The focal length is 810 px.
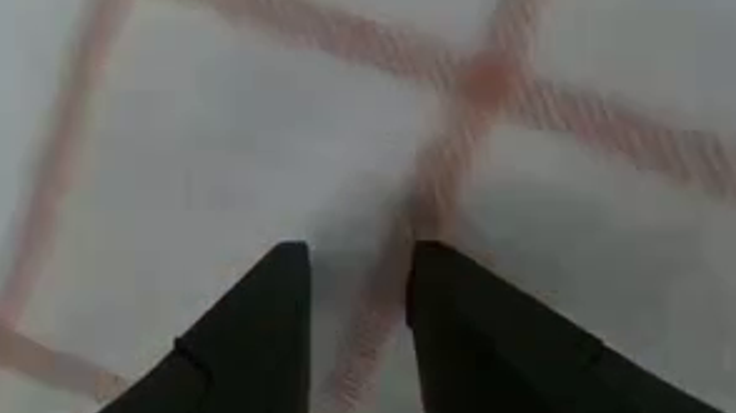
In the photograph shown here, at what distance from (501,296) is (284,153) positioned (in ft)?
0.143

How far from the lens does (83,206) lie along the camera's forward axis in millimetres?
126

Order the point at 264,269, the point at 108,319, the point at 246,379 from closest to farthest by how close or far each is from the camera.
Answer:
the point at 246,379, the point at 264,269, the point at 108,319

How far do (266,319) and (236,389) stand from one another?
15 mm

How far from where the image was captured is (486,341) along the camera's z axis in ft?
0.259

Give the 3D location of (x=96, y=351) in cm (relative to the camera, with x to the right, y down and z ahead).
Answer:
(-4.3, 2.3, 12.7)

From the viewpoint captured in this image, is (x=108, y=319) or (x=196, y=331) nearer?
(x=196, y=331)

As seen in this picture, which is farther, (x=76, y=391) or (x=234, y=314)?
(x=76, y=391)

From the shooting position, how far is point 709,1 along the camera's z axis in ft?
0.349

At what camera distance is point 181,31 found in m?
0.120

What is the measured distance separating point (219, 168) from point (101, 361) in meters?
0.037

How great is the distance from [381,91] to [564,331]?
48mm

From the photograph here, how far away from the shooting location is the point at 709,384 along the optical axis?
0.359ft

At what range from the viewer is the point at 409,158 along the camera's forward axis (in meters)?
0.115

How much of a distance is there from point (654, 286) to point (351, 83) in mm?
49

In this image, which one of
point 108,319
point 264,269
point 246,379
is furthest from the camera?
point 108,319

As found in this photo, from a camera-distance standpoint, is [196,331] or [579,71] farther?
[579,71]

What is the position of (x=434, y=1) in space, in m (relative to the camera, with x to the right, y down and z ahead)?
(0.009, -0.029, 0.113)

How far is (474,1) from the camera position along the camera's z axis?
0.112 m

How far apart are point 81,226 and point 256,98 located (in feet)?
0.117

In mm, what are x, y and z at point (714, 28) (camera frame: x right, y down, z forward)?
(44, -23, 107)

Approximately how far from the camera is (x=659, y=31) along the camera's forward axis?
0.108 meters

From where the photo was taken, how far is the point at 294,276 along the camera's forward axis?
9.2cm
